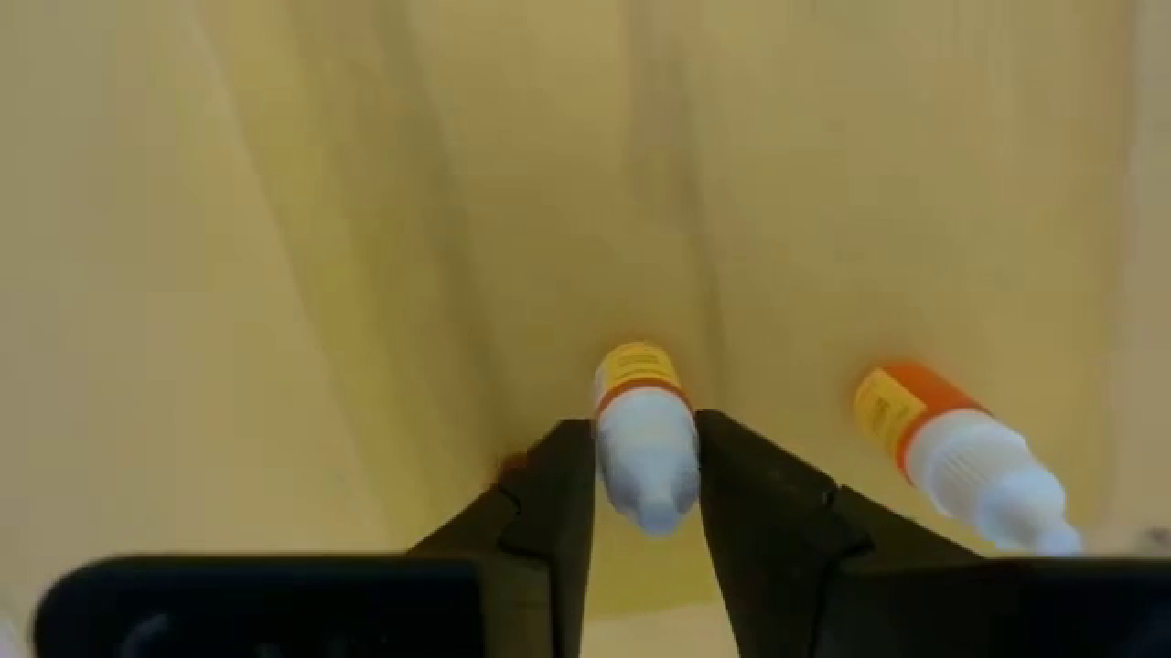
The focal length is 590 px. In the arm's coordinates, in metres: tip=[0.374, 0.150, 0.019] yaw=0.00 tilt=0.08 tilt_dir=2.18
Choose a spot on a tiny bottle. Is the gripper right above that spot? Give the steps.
Tiny bottle: pixel (644, 430)
Where the gripper would land: (646, 431)
Error right in the image ≈ -0.001 m
Error up in the image ≈ 0.007 m
Image right, in the arm's axes = (cos(yaw), sin(yaw)) = (cos(0.00), sin(0.00)) = (1.000, 0.000)
Image up, in the arm's axes = (-sin(yaw), cos(yaw)) = (0.000, 1.000)
Move = error right × image right + error up × image up = -0.001 × (1.000, 0.000) + 0.007 × (0.000, 1.000) = (-0.001, 0.007) m
New position = tip + move = (0.374, 0.150) + (-0.001, 0.007) = (0.373, 0.157) m
Length of the move = √((-0.001)² + 0.007²) = 0.007 m
Lined up (within 0.02 m)? 0.007 < 0.02, so yes
